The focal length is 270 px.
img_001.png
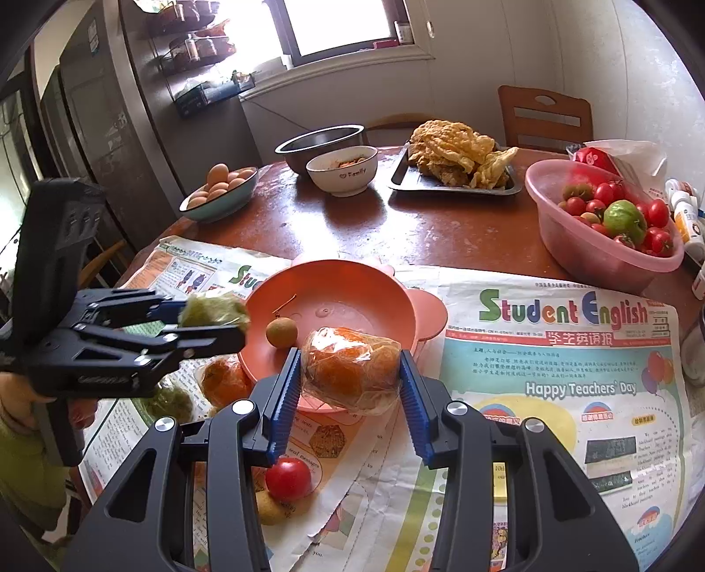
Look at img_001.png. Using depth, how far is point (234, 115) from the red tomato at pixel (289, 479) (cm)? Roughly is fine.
133 cm
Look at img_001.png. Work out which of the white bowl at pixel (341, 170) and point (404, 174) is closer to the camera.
the white bowl at pixel (341, 170)
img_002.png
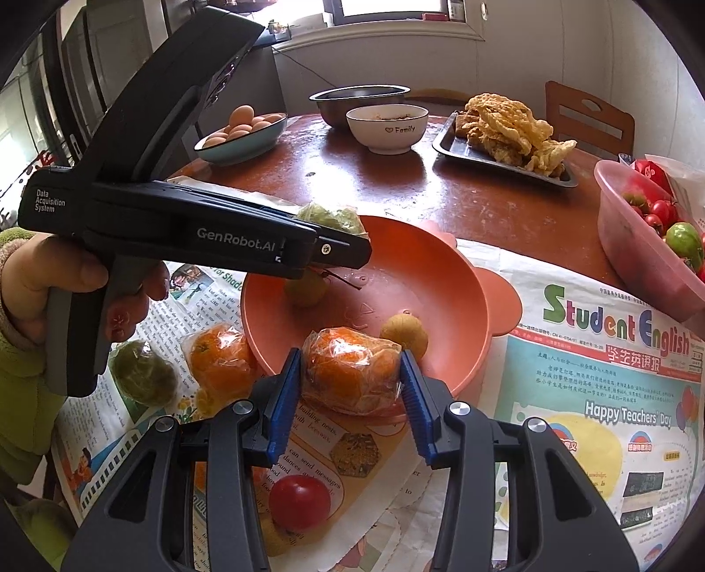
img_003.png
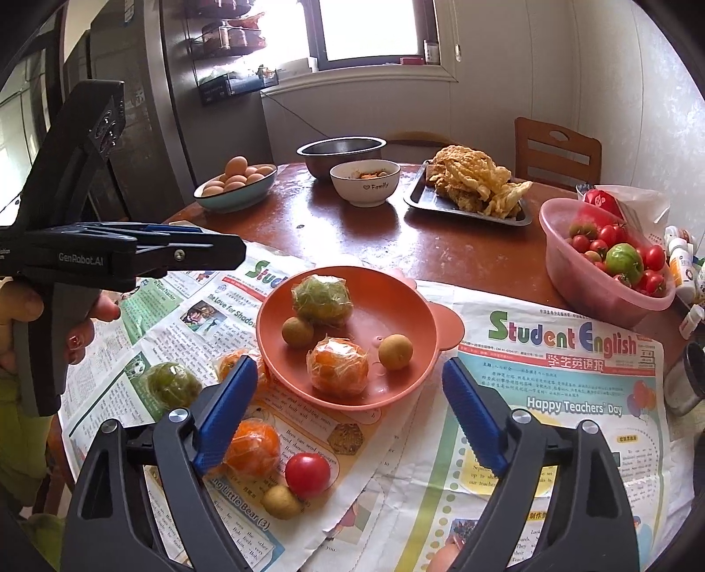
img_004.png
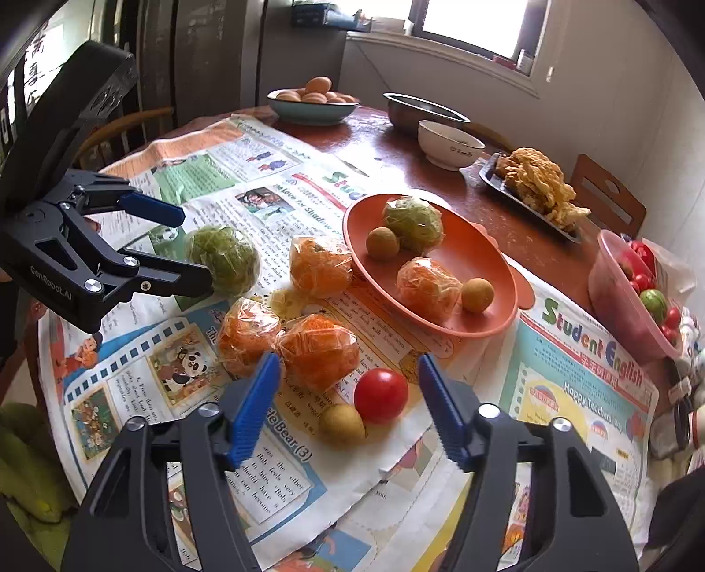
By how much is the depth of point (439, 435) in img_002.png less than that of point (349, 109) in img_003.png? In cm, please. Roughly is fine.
96 cm
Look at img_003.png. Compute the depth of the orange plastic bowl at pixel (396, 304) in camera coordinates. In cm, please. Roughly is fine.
24 cm
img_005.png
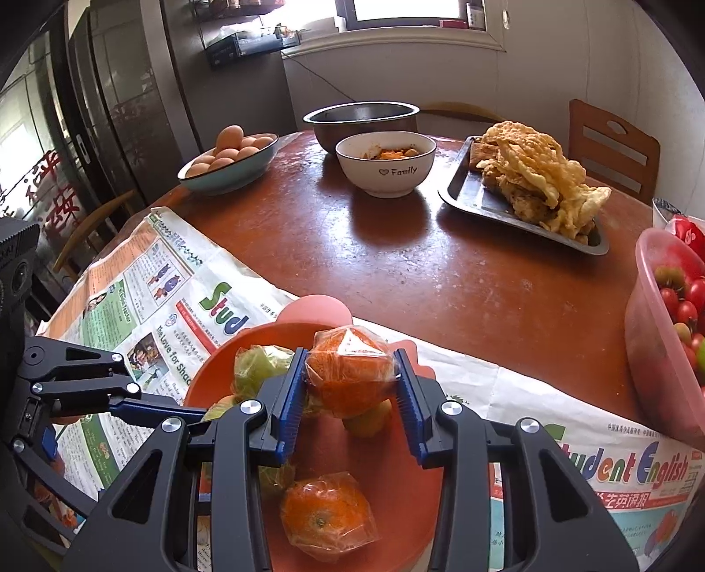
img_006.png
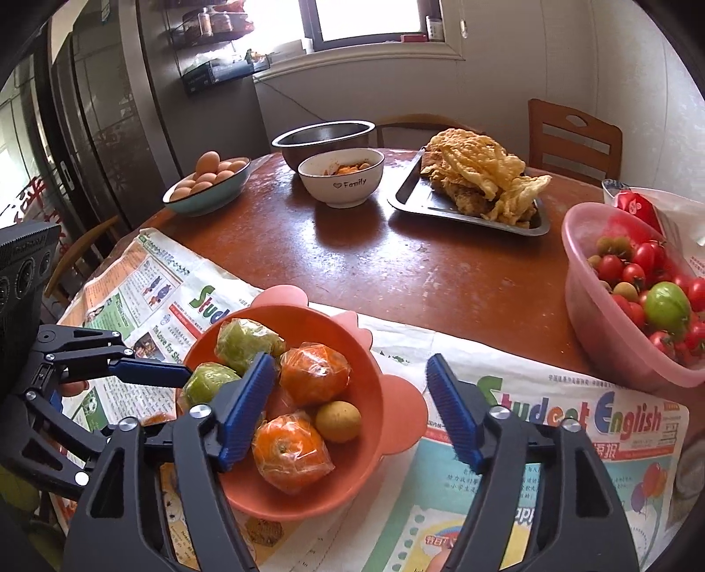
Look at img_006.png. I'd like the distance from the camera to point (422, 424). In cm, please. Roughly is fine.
13 cm
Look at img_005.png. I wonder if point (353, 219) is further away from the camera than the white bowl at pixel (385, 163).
yep
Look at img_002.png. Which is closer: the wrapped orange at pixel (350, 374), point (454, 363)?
the wrapped orange at pixel (350, 374)
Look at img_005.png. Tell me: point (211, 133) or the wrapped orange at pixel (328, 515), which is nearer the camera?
the wrapped orange at pixel (328, 515)
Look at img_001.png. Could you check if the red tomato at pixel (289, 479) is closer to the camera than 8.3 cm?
nope
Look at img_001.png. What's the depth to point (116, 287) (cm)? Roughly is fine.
41 cm
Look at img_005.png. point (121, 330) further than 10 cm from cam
yep
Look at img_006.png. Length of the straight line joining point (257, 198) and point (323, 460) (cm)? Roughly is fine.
42 cm
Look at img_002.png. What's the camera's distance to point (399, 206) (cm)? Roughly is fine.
25 cm
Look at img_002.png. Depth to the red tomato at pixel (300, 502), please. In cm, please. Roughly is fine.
9 cm
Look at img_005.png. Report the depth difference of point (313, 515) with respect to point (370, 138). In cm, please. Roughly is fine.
-23 cm
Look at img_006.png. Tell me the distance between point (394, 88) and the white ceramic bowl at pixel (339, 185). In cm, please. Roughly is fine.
91 cm
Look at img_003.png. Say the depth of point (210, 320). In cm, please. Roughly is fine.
26 cm
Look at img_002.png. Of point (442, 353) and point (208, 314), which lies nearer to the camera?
point (442, 353)
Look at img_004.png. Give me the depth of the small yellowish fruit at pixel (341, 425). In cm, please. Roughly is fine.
11 cm
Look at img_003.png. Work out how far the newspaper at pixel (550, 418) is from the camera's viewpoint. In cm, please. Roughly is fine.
15 cm
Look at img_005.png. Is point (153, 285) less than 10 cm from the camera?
nope
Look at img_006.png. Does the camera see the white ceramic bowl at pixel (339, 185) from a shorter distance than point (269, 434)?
nope
